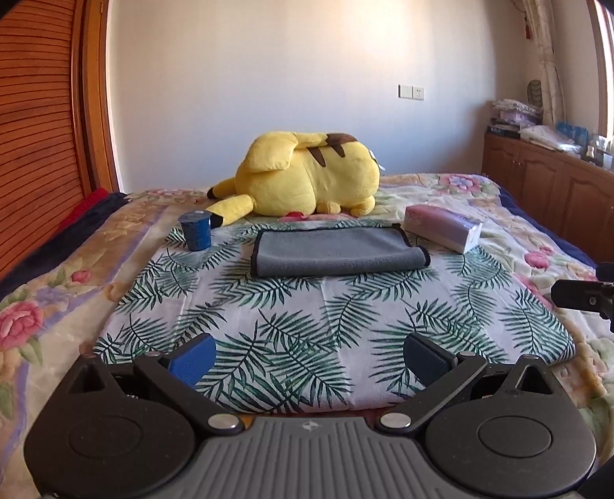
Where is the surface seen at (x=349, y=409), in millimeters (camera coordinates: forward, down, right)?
(237, 146, 39)

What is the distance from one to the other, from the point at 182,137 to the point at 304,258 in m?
1.523

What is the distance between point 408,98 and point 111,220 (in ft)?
5.495

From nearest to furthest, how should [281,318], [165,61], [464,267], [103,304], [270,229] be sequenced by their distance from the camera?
[281,318] < [103,304] < [464,267] < [270,229] < [165,61]

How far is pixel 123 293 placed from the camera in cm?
43.3

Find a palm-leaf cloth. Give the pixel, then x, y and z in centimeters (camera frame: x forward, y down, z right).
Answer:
(309, 310), at (37.2, 7.9, 0.3)

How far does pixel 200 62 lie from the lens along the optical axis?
138.0 cm

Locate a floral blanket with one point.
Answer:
(54, 279)

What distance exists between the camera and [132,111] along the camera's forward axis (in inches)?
57.30

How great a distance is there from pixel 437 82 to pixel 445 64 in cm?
15.0

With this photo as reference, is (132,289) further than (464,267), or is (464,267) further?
(464,267)

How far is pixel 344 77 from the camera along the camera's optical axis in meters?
1.485

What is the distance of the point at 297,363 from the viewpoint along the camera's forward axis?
0.290 metres

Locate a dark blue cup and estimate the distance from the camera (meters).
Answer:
(196,232), 0.520 meters

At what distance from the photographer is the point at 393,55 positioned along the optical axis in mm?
1418

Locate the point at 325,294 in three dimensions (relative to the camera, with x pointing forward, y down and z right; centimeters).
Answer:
(40.5, 6.3, 2.6)

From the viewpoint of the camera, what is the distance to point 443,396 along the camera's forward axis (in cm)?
6.6

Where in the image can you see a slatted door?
[35,134]

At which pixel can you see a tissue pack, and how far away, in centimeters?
[444,228], 53.0 centimeters

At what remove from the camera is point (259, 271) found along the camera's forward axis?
435 millimetres

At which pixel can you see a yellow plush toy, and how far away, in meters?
(305,177), 0.718 meters

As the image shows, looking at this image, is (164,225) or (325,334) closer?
(325,334)

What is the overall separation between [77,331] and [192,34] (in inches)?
68.17
